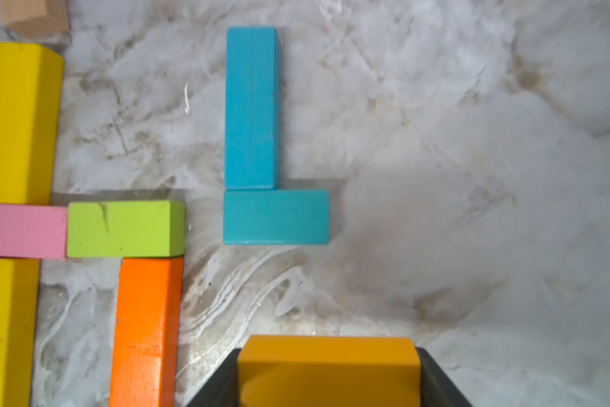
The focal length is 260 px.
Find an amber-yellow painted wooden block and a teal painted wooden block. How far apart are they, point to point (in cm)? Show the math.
Amber-yellow painted wooden block: pixel (325, 390), depth ≈ 8.3 cm
Teal painted wooden block: pixel (252, 59), depth ≈ 14.9 cm
Gap across the image ≈ 14.4 cm
Depth gap = 14.9 − 8.3 = 6.6 cm
Total distance = √(gap across the image² + depth gap²) = √(14.4² + 6.6²) = 15.8 cm
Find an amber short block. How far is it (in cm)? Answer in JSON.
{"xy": [33, 11], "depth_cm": 15.3}
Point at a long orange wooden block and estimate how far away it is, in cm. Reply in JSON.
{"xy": [150, 278], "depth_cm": 14.4}
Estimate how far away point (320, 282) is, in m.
0.16
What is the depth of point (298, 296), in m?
0.16
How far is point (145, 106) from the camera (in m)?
0.16
